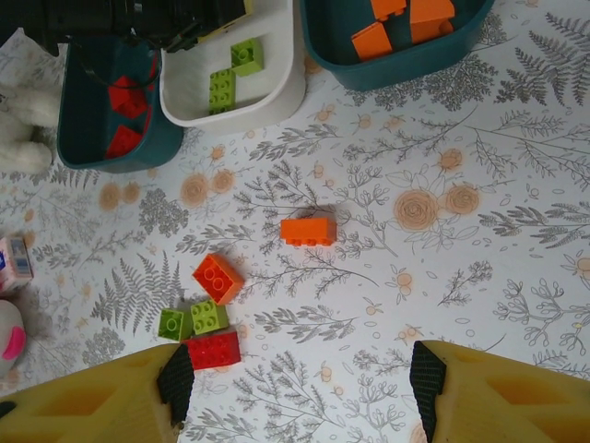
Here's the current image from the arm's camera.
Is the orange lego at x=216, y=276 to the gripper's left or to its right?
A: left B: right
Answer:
A
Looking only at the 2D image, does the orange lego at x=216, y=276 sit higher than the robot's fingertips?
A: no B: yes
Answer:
B
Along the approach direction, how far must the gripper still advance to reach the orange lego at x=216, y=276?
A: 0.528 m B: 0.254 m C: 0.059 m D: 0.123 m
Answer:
B
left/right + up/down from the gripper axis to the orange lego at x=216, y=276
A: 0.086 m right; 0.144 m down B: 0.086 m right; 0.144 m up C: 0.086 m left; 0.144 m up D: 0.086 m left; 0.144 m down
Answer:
D
